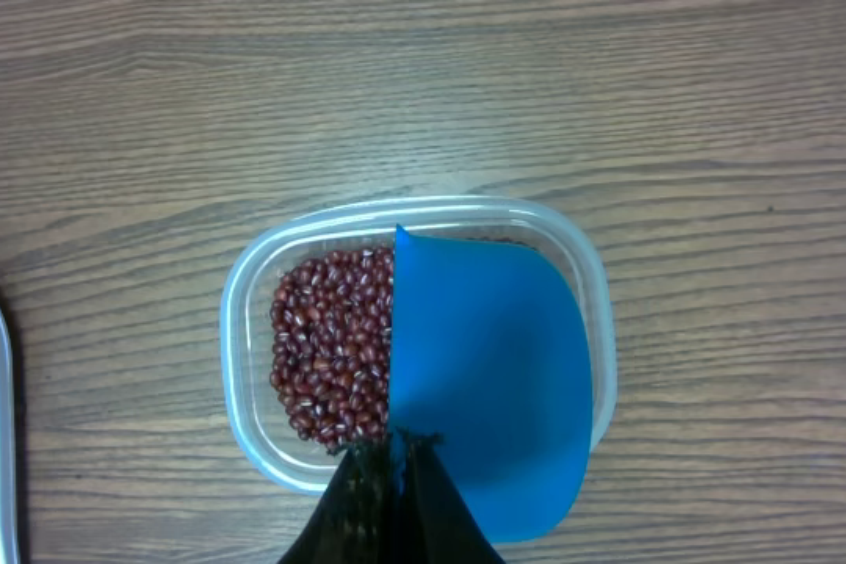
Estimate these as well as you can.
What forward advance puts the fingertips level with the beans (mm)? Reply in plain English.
The remaining forward travel before the fingers are even with the beans is 118 mm.

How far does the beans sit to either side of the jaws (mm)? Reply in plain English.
The arm's lateral step to align the jaws with the beans is 33 mm left.

